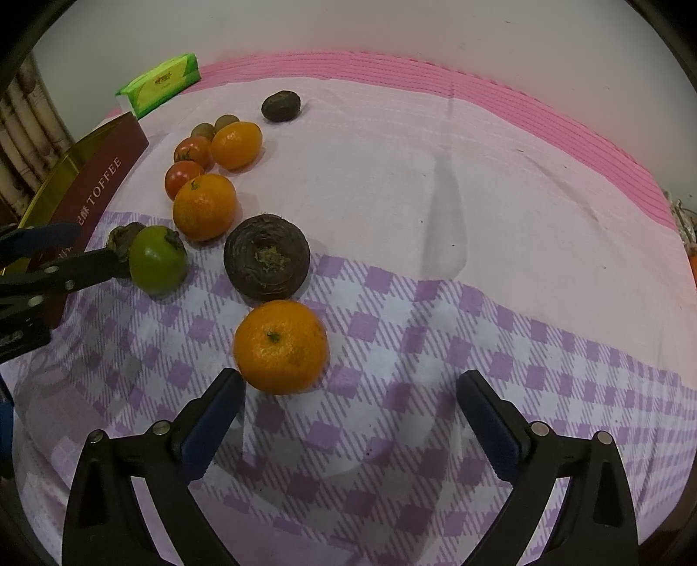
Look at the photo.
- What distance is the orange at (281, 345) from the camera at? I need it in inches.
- It's roughly 3.6 inches from the lens.
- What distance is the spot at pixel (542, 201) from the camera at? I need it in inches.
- It's roughly 6.3 inches from the lens.
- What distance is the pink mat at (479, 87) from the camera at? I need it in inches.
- It's roughly 9.8 inches from the lens.
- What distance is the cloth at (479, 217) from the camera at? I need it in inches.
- It's roughly 5.8 inches from the lens.
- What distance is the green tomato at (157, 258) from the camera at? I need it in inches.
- It's roughly 4.3 inches from the lens.
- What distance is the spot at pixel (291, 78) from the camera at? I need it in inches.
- It's roughly 9.8 inches from the lens.
